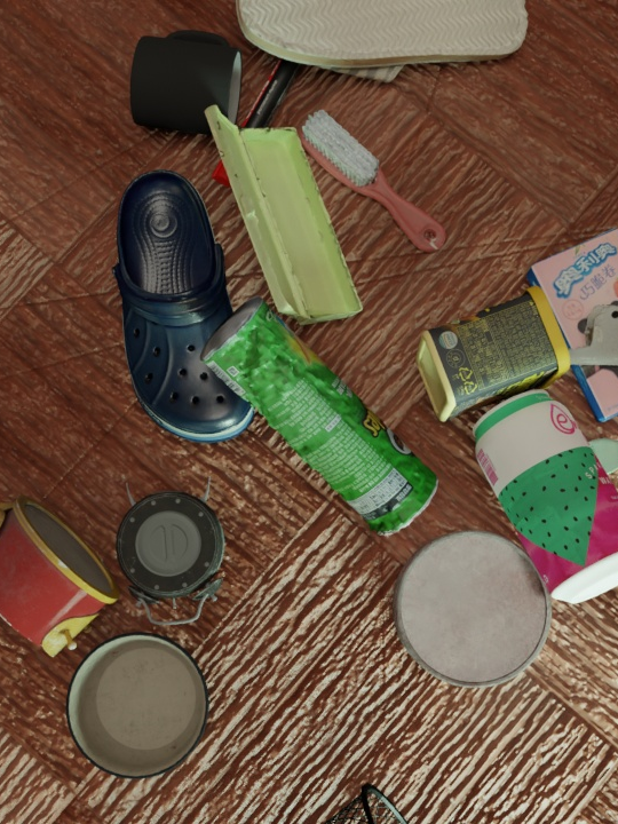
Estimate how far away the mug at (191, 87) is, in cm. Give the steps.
Opposite edges: (129, 83), (241, 83)
True span across the line of sight: about 10.1 cm
Span in pixels = 241 - 129 = 112 px
Focal length: about 1050 px
Depth = focal length * true span / span in pixels = 1050 * 10.1 / 112 = 94.7 cm
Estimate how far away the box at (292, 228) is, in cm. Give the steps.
Opposite edges: (217, 108), (296, 320)
True span across the line of sight: about 19.7 cm
Span in pixels = sqrt((296 - 217)^2 + (320 - 108)^2) = 226 px
Depth = focal length * true span / span in pixels = 1050 * 19.7 / 226 = 91.5 cm
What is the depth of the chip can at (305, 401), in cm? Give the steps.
Opposite edges: (224, 322), (418, 516)
True span across the line of sight: about 22.6 cm
Span in pixels = sqrt((418 - 224)^2 + (516 - 322)^2) = 274 px
Depth = focal length * true span / span in pixels = 1050 * 22.6 / 274 = 86.6 cm
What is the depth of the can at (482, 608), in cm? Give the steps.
Opposite edges: (393, 608), (550, 608)
True span across the line of sight: about 13.4 cm
Span in pixels = 550 - 393 = 157 px
Depth = focal length * true span / span in pixels = 1050 * 13.4 / 157 = 89.6 cm
